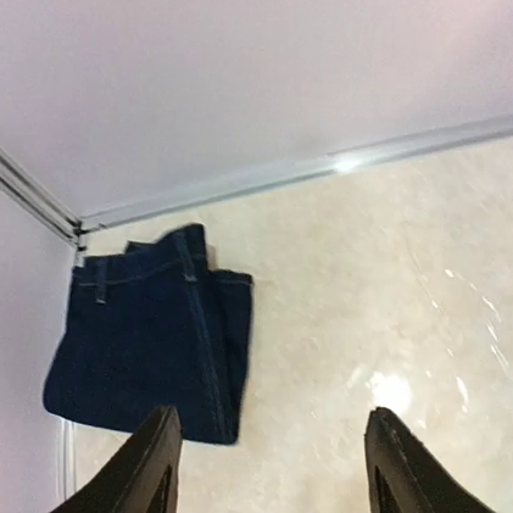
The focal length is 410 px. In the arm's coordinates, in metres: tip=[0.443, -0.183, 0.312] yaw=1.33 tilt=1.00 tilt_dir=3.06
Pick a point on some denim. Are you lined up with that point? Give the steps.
Denim: pixel (156, 335)
Spot straight below the gripper: (350, 436)
Error right in the picture ≈ -0.197 m
Error up in the picture ≈ 0.104 m
Picture right, in the arm's axes = (cos(yaw), sin(yaw)) = (cos(1.33), sin(1.33)) = (0.238, 0.971)
Picture up, in the arm's axes = (-sin(yaw), cos(yaw)) = (-0.971, 0.238)
Move = error right × picture right + error up × picture up = -0.197 × (0.238, 0.971) + 0.104 × (-0.971, 0.238) = (-0.148, -0.167) m
New position = tip + move = (0.443, -0.183) + (-0.148, -0.167) = (0.295, -0.350) m
Distance to move = √((-0.148)² + (-0.167)²) = 0.223 m
Lined up (within 0.02 m)? 0.223 ≥ 0.02, so no
